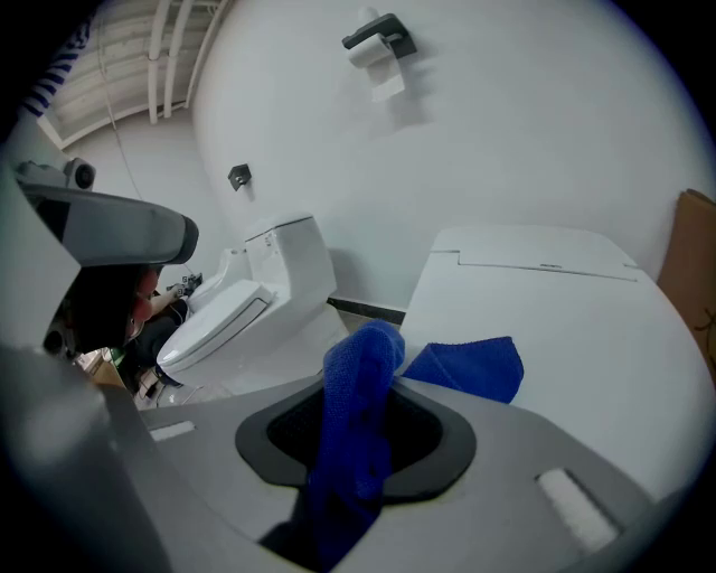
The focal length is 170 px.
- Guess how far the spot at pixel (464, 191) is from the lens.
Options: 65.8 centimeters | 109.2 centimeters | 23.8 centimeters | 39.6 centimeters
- 39.6 centimeters
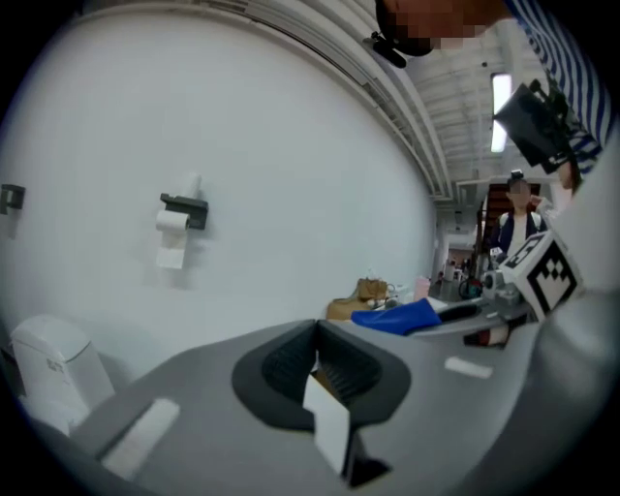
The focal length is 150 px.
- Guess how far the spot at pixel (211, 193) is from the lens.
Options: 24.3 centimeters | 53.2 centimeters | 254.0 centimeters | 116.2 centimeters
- 53.2 centimeters
